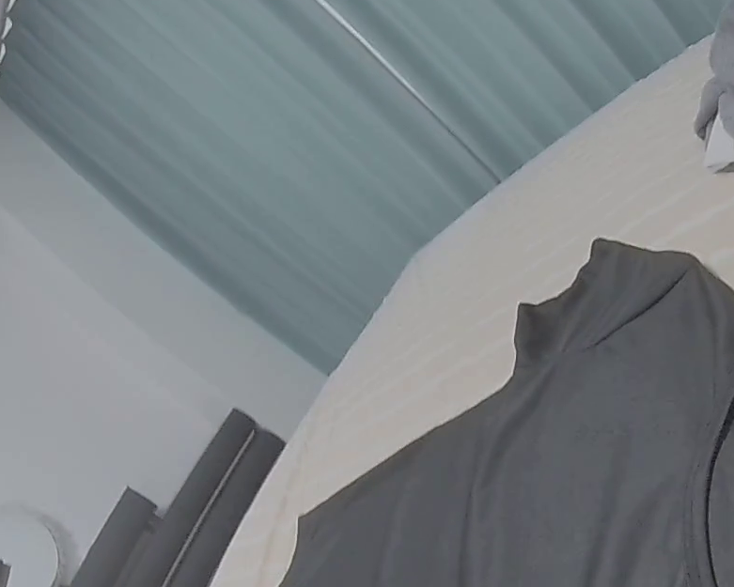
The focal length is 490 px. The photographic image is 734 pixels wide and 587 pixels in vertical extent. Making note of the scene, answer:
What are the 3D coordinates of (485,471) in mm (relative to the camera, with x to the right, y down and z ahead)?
(87, 136, 353)

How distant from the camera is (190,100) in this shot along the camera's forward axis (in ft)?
7.11

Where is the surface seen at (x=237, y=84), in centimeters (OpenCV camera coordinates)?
(-54.7, -83.2, 203.4)

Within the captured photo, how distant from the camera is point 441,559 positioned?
0.32m

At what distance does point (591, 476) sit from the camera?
0.25 meters

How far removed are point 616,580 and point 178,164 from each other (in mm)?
2544

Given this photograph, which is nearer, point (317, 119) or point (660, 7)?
point (660, 7)

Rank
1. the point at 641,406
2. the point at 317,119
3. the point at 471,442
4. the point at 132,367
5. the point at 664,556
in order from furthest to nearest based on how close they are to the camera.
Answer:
the point at 132,367 > the point at 317,119 > the point at 471,442 > the point at 641,406 > the point at 664,556

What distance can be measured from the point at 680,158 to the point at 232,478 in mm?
2368

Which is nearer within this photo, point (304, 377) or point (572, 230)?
point (572, 230)

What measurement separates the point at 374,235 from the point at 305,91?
635mm

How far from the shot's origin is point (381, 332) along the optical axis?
1201mm

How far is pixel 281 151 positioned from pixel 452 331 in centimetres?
163.2

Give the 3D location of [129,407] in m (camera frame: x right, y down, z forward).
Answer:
(-1.190, 0.489, 2.397)

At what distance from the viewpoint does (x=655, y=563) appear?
167 millimetres

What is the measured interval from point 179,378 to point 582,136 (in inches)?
86.42

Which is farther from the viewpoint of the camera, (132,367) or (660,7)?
(132,367)

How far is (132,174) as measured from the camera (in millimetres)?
2533

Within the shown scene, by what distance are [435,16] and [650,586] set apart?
5.682 feet

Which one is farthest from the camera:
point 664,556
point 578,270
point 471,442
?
point 578,270

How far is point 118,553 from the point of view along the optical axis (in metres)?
1.99

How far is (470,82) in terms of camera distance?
1.61 m

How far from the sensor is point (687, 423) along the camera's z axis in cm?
21.4
